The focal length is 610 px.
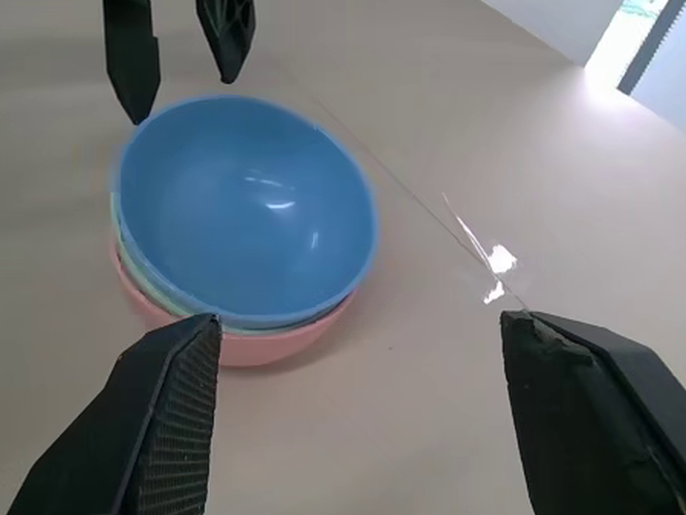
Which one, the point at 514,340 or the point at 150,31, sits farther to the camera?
the point at 150,31

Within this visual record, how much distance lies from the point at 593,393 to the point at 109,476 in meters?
0.055

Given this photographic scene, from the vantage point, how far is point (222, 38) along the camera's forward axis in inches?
11.03

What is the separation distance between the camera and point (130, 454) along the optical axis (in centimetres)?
6.2

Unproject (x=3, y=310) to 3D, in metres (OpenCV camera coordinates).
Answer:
(-0.183, 0.029, 0.313)

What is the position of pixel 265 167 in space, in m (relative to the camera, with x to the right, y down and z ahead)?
(-0.045, -0.052, 0.347)

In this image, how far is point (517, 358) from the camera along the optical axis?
9.6 cm

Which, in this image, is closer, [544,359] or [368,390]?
[544,359]

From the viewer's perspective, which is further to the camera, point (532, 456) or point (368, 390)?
point (368, 390)

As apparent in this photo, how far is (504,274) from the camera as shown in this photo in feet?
1.420

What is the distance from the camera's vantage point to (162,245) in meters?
0.314

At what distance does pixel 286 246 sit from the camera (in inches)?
13.89

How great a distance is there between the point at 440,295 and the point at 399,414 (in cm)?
10.3

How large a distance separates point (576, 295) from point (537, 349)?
1.229ft

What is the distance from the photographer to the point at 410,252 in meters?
0.425

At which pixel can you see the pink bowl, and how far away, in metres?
(271, 343), 0.286 metres

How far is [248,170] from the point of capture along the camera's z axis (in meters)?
0.345

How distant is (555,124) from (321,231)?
1.249ft
